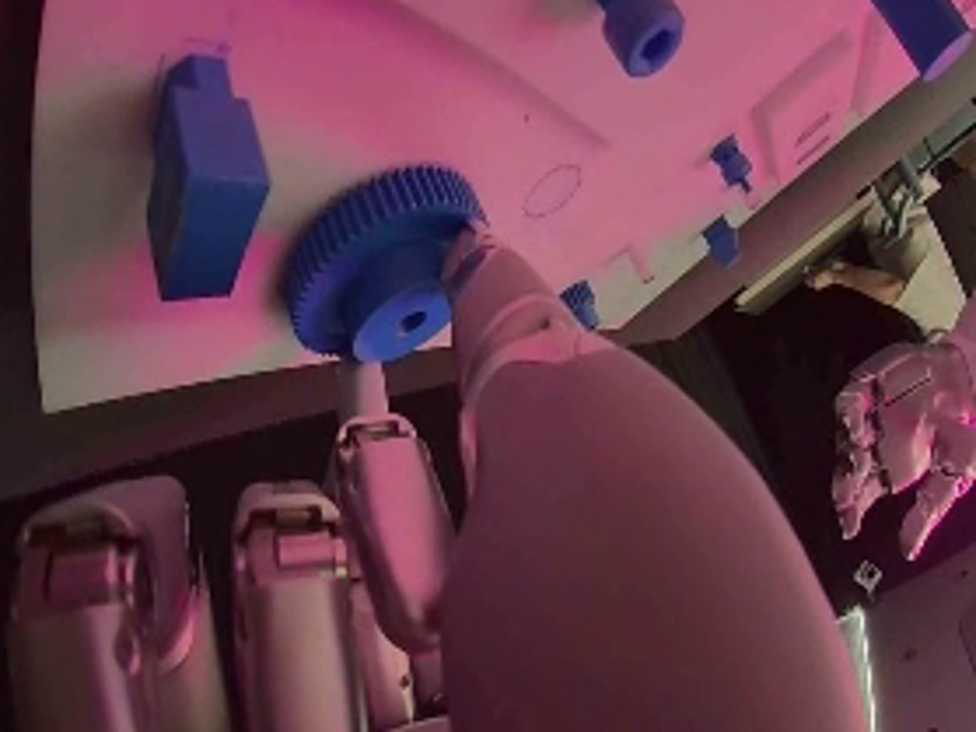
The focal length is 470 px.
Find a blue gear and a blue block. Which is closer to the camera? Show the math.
Blue gear: pixel (386, 267), depth ≈ 11.7 cm
Blue block: pixel (208, 176), depth ≈ 5.4 cm
Comparison: 5.4 < 11.7
Answer: blue block
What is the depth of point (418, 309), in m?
0.130
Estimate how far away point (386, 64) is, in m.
0.083
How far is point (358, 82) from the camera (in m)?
0.084
